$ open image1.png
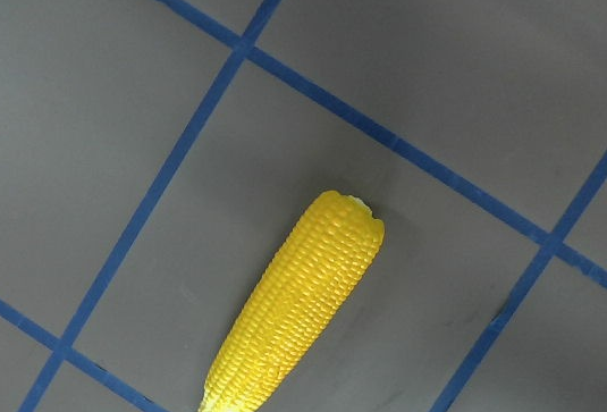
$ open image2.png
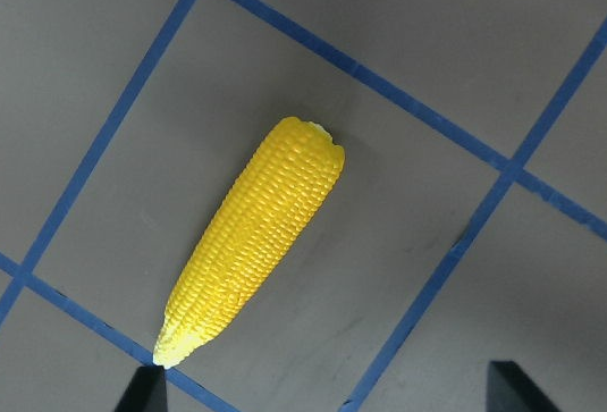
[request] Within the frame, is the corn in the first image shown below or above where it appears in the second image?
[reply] Below.
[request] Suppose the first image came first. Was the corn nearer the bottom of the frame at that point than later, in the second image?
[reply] Yes.
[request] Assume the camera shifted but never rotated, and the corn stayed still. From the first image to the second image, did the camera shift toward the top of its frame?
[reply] No.
